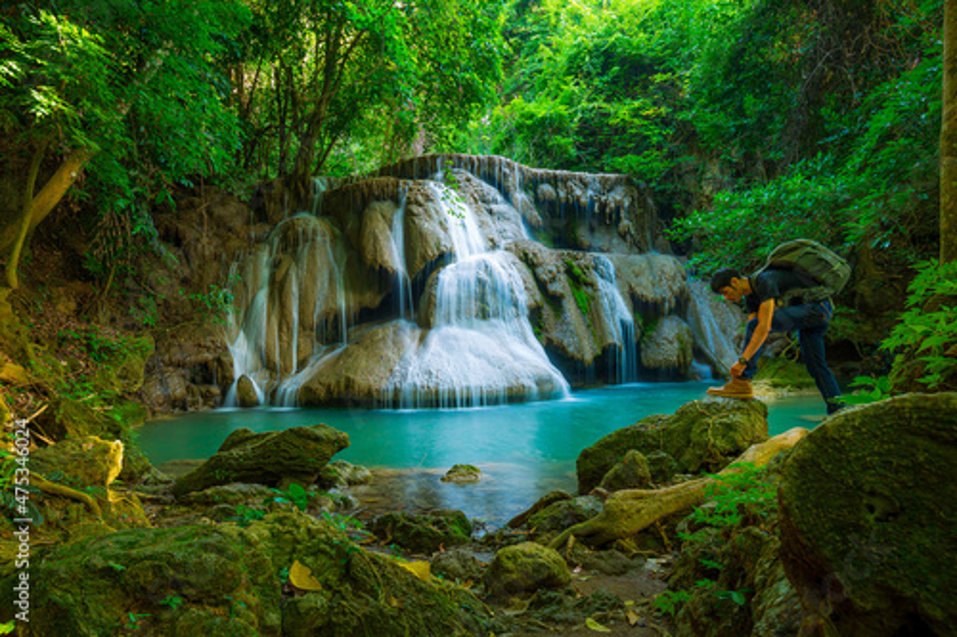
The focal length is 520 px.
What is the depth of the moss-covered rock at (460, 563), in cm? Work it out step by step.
Edge pixels: (432, 558), (483, 570)
Real size ≈ 30.0 cm
Size in pixels = √((483 − 432)² + (570 − 558)²) = 52 px
Depth = focal length × real size ÷ size in pixels = 520 × 30.0 ÷ 52 = 300.0 cm
